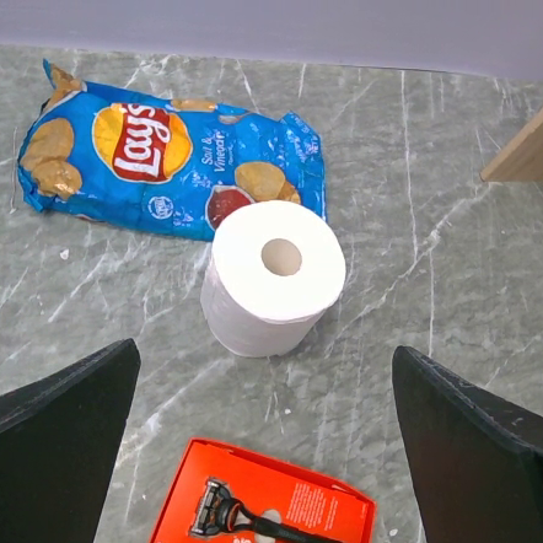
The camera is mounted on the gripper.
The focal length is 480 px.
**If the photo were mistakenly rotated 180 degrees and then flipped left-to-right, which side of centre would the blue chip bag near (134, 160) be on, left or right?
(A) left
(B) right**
A

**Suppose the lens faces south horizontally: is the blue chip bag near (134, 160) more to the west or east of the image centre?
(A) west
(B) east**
B

